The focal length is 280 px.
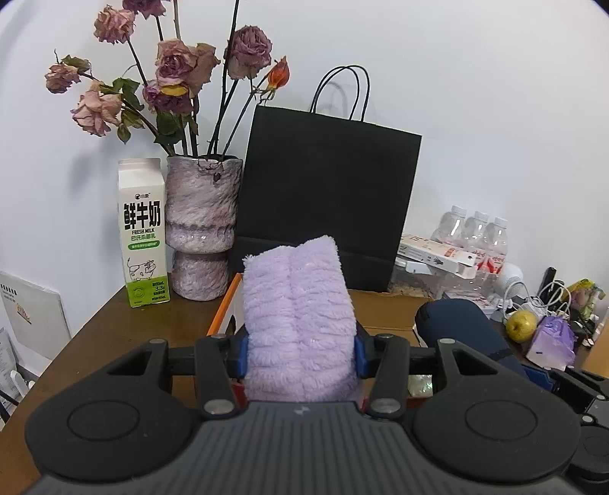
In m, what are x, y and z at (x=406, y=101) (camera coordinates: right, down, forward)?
(0.196, -0.288, 0.457)

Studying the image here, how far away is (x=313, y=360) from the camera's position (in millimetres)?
108

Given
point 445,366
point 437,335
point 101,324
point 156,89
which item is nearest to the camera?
point 445,366

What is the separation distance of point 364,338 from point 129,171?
402 millimetres

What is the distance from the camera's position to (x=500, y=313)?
0.543m

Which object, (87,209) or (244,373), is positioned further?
(87,209)

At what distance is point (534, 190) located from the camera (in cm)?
50.6

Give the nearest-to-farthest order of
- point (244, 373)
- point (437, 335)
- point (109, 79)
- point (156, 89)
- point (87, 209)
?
1. point (244, 373)
2. point (437, 335)
3. point (156, 89)
4. point (109, 79)
5. point (87, 209)

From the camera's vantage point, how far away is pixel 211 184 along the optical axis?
1.283 ft

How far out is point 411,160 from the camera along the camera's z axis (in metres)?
0.381

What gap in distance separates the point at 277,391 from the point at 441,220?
541 mm

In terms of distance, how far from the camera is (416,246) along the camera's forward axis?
17.88 inches

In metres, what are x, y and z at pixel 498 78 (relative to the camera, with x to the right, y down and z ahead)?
(0.427, -0.384, 0.419)

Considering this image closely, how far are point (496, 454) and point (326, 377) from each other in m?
0.076

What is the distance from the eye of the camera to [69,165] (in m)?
0.475

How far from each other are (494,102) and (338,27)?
1.186 ft

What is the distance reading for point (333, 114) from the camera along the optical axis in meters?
0.468

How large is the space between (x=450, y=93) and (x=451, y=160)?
0.460 feet

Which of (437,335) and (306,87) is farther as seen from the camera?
(306,87)

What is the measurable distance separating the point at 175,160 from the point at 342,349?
37.9 centimetres

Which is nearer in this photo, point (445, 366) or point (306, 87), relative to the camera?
point (445, 366)

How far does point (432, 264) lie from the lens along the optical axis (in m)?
0.436

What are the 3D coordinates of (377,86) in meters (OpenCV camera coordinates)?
(0.139, -0.310, 0.448)
